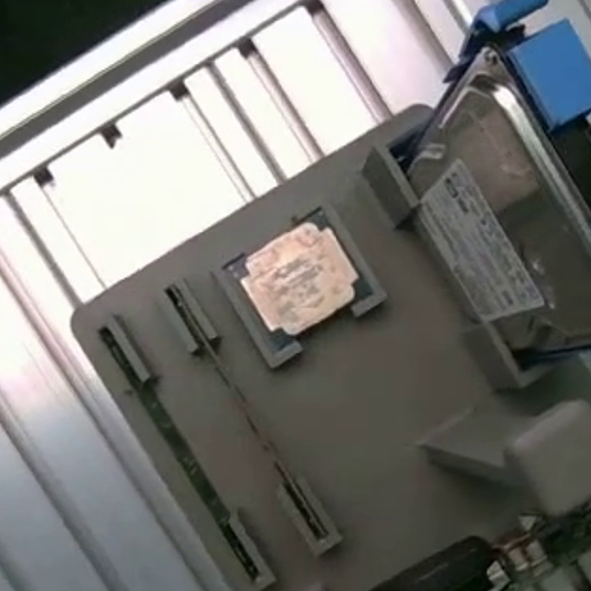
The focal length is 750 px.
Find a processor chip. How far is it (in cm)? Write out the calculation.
Location: (299, 284)
Endpoints: (253, 307), (344, 253)
Span in the image = √((344 − 253)² + (307 − 253)²) = 106 px
Actual span ≈ 5.0 cm
Depth = focal length × actual span ÷ span in the image = 750 × 5.0 ÷ 106 = 35.4 cm
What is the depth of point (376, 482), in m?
0.36
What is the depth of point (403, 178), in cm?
32.5
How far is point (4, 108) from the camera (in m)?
0.37
